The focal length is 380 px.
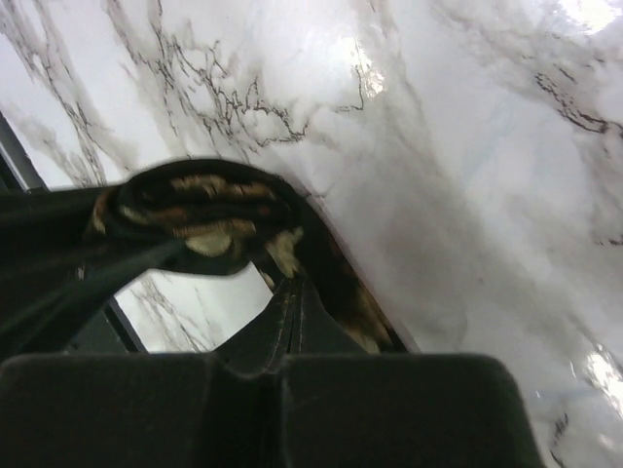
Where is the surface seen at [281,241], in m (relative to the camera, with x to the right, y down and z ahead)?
(-0.012, 0.002, 0.140)

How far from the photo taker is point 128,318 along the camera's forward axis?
0.289m

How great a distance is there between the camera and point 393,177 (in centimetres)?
12.8

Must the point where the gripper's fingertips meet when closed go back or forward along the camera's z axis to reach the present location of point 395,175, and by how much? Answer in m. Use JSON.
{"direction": "back", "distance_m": 0.022}

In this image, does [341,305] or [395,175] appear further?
[341,305]

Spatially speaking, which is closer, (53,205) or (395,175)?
(53,205)

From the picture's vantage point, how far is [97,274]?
10.0cm

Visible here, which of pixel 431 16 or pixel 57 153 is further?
pixel 57 153

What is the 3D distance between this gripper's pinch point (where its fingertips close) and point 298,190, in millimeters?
38

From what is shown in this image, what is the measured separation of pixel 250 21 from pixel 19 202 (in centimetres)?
9.8

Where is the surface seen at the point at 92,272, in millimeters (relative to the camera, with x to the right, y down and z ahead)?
(-58, 9, 99)

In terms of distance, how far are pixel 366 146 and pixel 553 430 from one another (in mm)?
112

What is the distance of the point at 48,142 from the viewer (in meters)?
0.275

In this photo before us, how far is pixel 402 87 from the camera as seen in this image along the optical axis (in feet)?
0.382

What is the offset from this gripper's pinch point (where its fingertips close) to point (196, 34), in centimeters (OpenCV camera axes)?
(-4.3, -10.4, 0.9)

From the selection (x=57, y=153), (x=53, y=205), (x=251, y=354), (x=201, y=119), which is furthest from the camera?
(x=57, y=153)

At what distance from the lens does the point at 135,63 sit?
18.7 cm

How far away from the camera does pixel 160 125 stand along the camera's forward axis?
0.628 ft

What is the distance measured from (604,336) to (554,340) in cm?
1.3

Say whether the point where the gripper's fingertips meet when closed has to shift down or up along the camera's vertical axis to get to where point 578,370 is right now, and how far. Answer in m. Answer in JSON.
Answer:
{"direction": "down", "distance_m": 0.020}

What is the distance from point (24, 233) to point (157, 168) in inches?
1.52

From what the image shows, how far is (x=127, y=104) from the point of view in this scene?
0.664 ft

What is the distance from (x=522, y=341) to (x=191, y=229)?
0.109 m

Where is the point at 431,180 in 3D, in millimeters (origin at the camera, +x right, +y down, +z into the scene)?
(37, -17, 121)

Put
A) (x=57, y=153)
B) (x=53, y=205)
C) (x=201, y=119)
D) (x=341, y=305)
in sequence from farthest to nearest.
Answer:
(x=57, y=153) → (x=201, y=119) → (x=341, y=305) → (x=53, y=205)

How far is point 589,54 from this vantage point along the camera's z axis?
0.293 ft
